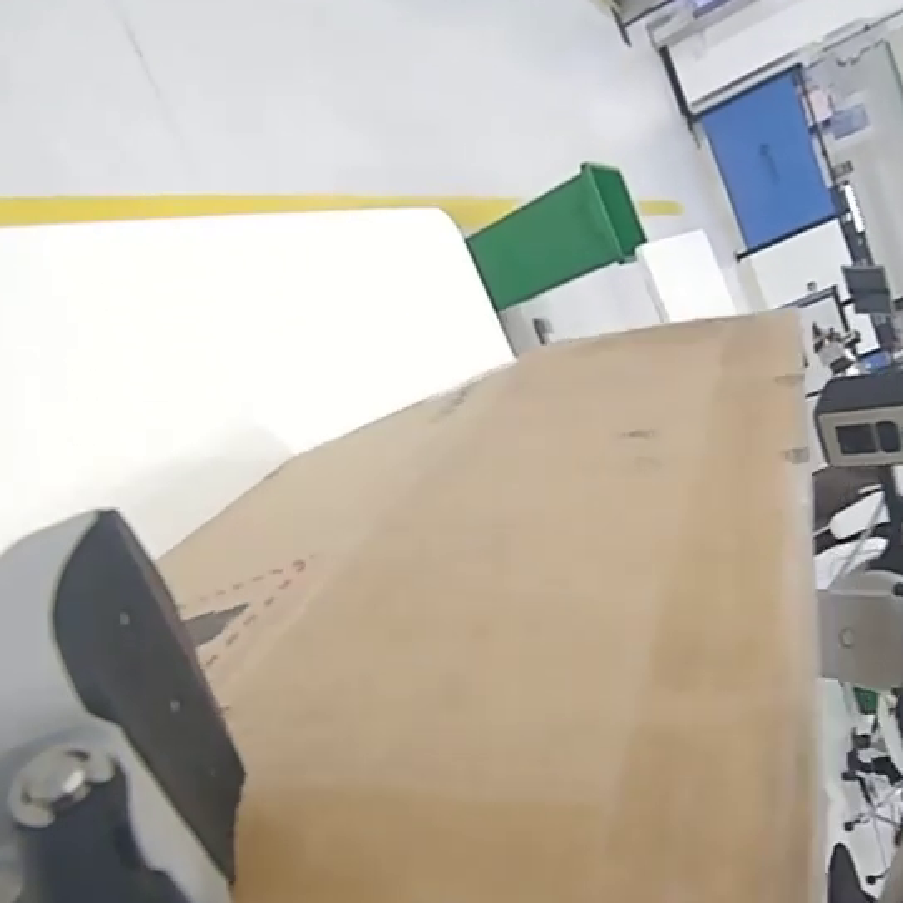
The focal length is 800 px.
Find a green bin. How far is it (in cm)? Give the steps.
Pixel: (561, 230)
Opposite edges: (539, 195), (574, 280)
Size in pixels = √((574 − 539)² + (280 − 195)²) = 92 px
Physical size ≈ 22.2 cm
Distance = focal length × physical size ÷ size in pixels = 800 × 22.2 ÷ 92 = 193.0 cm
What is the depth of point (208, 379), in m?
0.399
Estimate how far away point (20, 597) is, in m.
0.087
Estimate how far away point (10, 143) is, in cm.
106.3
